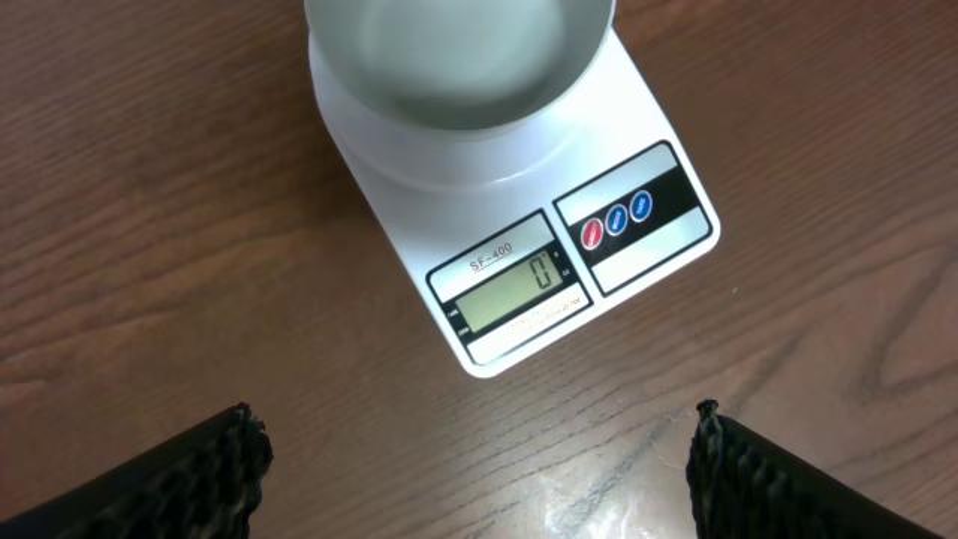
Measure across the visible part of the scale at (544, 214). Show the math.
Physical span ≈ 15.2 cm
Edge pixels: (379, 221), (640, 74)
Span in the image = sqrt((640 - 379)^2 + (221 - 74)^2) = 300 px
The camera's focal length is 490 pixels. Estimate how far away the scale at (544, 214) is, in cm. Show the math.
Depth = focal length * physical span / span in the image = 490 * 15.2 / 300 = 24.8 cm
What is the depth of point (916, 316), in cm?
26.4
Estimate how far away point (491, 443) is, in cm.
25.6
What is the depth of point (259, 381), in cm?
25.7
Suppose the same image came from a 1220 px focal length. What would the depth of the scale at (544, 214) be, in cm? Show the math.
Depth = focal length * physical span / span in the image = 1220 * 15.2 / 300 = 61.8 cm
